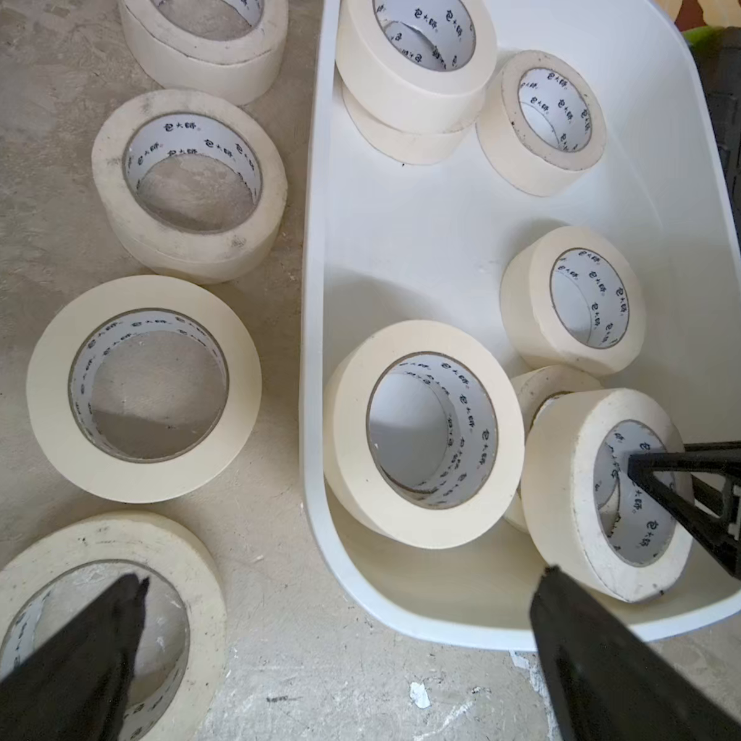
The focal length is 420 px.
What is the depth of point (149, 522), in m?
0.212
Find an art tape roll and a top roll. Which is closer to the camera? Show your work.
Art tape roll: pixel (136, 304), depth ≈ 23.1 cm
Top roll: pixel (231, 68), depth ≈ 28.3 cm
Compare the depths: 23.1 < 28.3
Closer to the camera: art tape roll
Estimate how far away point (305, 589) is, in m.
0.261
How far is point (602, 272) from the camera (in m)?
0.355
